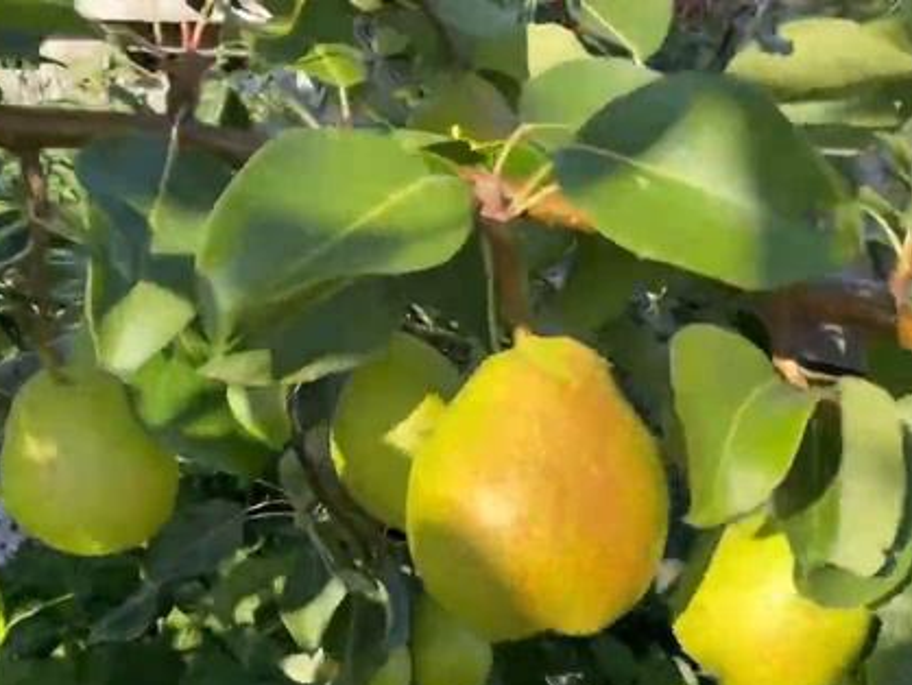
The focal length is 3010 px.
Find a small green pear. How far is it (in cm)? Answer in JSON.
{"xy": [84, 465], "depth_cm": 94.7}
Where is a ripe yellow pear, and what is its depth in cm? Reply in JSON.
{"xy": [537, 496], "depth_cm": 79.4}
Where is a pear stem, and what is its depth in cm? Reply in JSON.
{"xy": [38, 265], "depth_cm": 98.0}
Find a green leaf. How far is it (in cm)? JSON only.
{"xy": [710, 184], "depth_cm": 79.8}
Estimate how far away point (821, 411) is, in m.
0.841
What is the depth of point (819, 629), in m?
0.854
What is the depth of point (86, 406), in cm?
95.7
